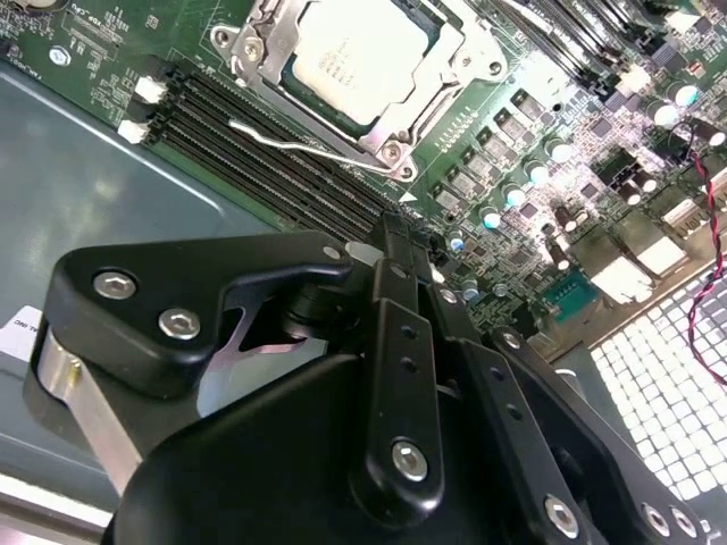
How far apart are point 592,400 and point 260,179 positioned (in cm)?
18.0

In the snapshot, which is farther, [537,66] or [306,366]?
[537,66]

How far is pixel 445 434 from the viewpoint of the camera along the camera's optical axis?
0.080m

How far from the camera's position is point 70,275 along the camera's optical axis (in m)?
0.069

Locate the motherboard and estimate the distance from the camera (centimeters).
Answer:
(92, 41), 18.1 centimeters

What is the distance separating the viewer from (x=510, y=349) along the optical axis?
0.114 meters

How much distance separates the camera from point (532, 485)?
0.067m

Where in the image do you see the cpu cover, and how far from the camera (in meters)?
(439, 100), 0.182 meters

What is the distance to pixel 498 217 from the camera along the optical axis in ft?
0.682

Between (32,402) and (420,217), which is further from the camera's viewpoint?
(420,217)

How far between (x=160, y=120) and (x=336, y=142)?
0.242 ft

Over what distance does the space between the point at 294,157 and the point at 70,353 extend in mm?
148

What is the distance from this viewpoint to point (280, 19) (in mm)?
167

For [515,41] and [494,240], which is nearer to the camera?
[515,41]

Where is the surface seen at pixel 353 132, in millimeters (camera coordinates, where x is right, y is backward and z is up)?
(-3, -191, 59)

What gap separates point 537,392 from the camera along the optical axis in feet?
0.337

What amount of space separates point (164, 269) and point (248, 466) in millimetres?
39

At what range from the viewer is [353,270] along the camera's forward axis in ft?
0.394

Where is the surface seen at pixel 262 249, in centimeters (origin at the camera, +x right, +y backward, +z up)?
(-2.2, -10.0, 0.5)
